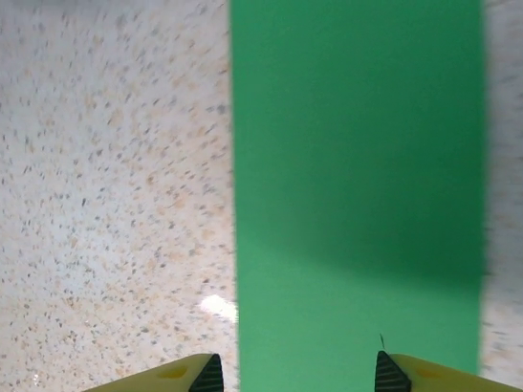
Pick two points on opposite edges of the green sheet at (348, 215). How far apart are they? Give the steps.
Physical size ≈ 10.1 cm
Opposite edges: (236, 215), (482, 215)
Size in pixels = 482 − 236 = 246 px
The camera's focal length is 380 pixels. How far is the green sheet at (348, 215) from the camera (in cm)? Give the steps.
Depth = focal length × physical size / size in pixels = 380 × 10.1 / 246 = 15.6 cm
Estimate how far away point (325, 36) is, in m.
0.150
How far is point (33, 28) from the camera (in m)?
0.204
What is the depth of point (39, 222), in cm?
21.7
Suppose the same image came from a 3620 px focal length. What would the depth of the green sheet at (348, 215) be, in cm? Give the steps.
Depth = focal length × physical size / size in pixels = 3620 × 10.1 / 246 = 148.6 cm
